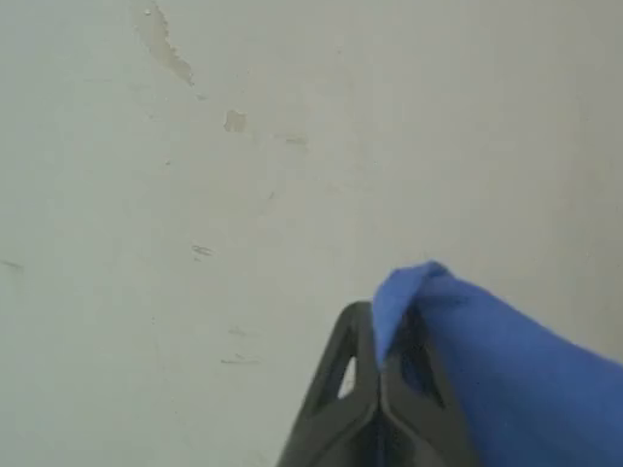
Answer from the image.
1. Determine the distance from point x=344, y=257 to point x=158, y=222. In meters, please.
approximately 0.145 m
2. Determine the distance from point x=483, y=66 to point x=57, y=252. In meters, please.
approximately 0.362 m
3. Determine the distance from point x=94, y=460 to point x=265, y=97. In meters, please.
approximately 0.296 m
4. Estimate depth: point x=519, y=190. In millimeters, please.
approximately 535 mm
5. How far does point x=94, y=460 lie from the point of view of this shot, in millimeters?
approximately 454 mm
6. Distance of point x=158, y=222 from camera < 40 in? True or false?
true
